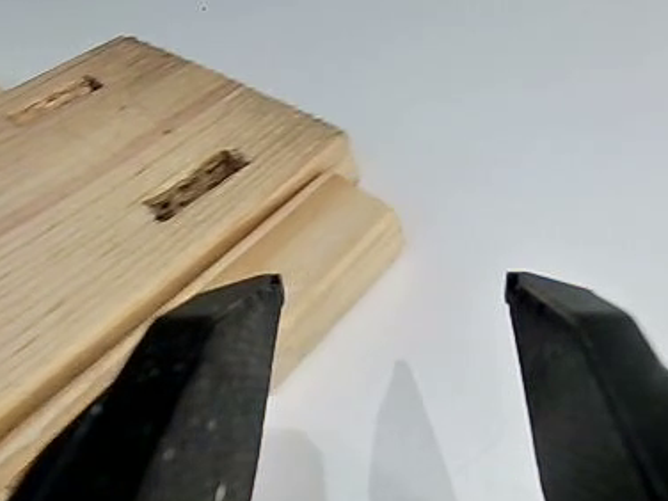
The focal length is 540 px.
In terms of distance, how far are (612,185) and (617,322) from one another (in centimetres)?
14.0

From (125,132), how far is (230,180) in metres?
0.046

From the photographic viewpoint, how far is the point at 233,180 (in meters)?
0.165

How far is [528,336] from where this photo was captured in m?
0.088

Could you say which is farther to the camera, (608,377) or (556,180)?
(556,180)

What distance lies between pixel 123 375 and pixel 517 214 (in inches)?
5.94

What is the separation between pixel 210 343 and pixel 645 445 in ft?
0.177

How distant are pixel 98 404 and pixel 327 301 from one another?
0.095 metres

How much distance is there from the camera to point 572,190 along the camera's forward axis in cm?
18.9

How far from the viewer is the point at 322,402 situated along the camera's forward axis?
0.151m

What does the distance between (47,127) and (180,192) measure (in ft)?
0.208

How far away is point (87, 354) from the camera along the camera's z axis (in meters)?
0.135

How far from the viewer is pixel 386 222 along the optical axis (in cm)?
16.5

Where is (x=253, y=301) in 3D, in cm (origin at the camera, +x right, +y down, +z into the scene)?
(-1.3, 0.8, 9.1)

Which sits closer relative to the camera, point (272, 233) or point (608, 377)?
point (608, 377)

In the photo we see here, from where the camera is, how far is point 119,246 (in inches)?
6.05

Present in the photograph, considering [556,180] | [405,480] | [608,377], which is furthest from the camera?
[556,180]

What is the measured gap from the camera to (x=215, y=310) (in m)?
0.082

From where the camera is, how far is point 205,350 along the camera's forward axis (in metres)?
0.073

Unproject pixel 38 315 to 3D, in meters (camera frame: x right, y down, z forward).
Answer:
(-0.070, 0.016, 0.142)

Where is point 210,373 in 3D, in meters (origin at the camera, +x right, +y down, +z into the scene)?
(-0.016, 0.016, 0.072)

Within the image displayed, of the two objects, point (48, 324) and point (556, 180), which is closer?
point (48, 324)

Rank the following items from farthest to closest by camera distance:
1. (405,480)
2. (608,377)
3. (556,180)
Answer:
(556,180), (405,480), (608,377)
